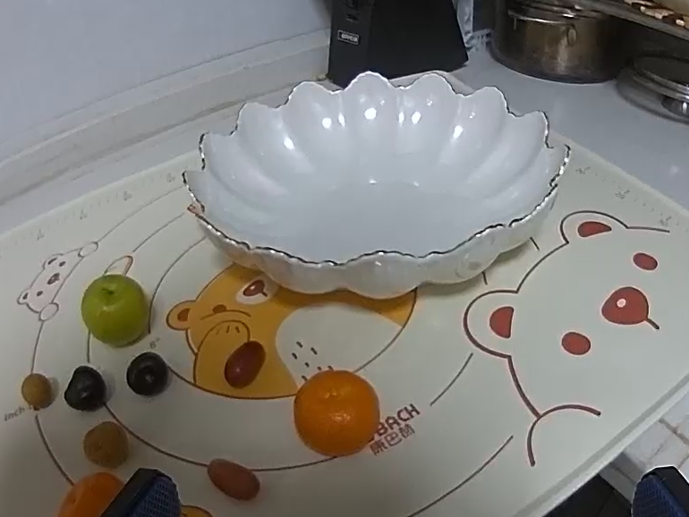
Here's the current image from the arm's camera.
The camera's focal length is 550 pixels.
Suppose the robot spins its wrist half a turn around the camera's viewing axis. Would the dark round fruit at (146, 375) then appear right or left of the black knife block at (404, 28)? right
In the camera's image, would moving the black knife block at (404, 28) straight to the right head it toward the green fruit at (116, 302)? no
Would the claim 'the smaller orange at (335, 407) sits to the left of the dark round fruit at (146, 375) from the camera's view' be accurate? no
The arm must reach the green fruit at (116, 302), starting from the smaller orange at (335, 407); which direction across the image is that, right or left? left
